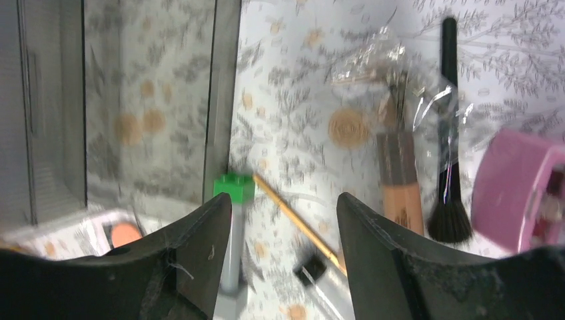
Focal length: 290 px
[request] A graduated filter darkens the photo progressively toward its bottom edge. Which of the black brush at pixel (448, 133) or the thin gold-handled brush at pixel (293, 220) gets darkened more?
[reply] the thin gold-handled brush
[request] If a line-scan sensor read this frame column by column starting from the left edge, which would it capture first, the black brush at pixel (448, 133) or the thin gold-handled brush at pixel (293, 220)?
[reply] the thin gold-handled brush
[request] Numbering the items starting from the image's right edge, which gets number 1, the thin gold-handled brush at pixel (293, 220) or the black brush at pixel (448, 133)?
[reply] the black brush
